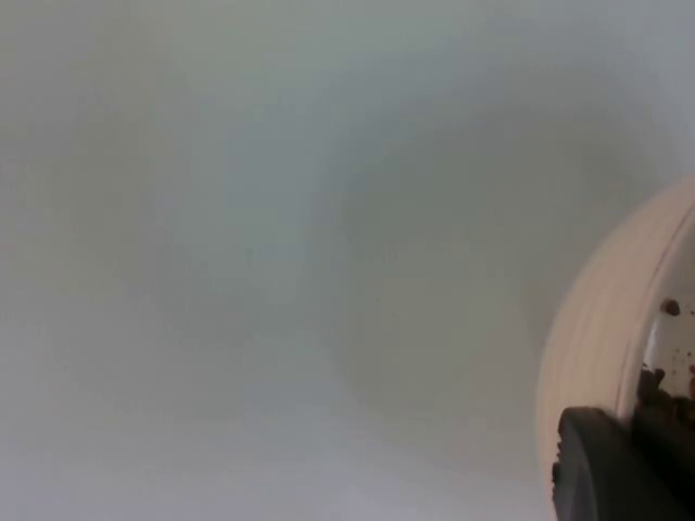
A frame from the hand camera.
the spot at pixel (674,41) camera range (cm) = 26.0
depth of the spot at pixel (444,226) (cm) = 23.4
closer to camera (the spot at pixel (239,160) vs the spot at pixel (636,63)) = spot at pixel (239,160)
